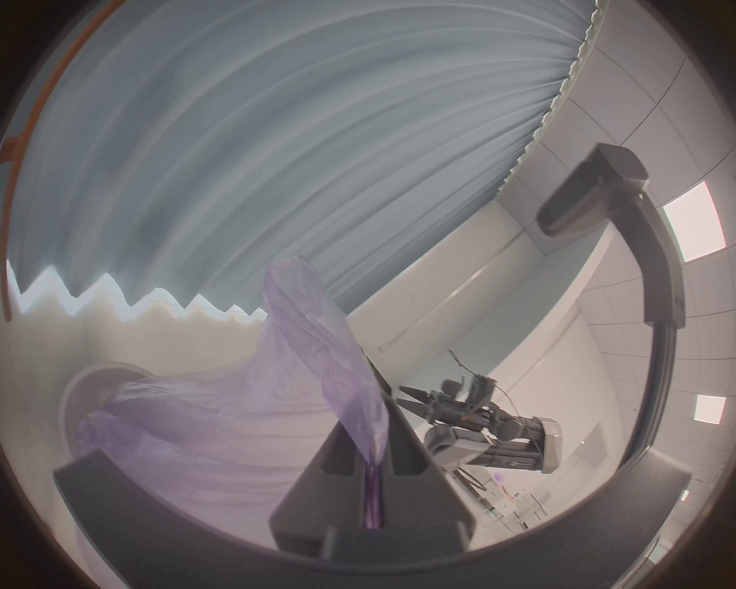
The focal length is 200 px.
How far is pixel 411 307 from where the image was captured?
2227 mm

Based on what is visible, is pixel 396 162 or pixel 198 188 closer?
pixel 198 188

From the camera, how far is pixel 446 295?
2182mm

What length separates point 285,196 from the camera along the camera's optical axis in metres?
0.54

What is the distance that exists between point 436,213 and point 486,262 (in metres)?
1.18

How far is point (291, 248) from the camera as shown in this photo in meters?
0.75

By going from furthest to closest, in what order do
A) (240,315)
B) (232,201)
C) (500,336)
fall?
1. (500,336)
2. (240,315)
3. (232,201)

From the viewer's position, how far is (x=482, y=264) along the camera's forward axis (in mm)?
2150

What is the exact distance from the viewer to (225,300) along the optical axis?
28.65 inches

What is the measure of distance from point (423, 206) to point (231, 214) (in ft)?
3.61

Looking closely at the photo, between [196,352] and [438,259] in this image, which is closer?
[196,352]

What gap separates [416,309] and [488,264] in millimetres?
1044

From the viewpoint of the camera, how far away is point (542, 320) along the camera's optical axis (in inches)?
42.20

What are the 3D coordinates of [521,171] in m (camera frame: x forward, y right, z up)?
(1.579, 1.667, 1.330)

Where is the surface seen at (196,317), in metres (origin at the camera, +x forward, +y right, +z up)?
(0.630, -0.674, -0.089)

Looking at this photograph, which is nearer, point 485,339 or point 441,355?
point 485,339

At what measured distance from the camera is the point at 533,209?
1.78 meters

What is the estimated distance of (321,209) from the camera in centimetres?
72.1

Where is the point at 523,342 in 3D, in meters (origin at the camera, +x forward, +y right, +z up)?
(1.073, 1.027, -0.312)

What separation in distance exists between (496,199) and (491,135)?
1654 mm

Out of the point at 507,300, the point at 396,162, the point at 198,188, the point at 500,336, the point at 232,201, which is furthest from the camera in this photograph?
the point at 507,300

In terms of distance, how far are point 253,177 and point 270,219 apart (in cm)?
13.7

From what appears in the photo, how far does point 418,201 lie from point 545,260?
203.9 cm
